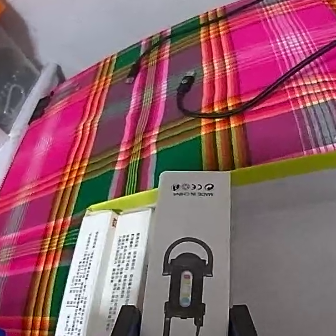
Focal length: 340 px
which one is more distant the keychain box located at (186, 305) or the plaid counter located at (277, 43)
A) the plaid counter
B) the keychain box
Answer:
A
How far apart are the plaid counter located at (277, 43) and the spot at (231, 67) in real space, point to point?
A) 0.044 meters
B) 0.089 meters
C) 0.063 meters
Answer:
A
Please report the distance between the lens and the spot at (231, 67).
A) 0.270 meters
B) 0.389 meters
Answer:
A
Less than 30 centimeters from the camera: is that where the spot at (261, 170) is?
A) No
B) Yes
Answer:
B
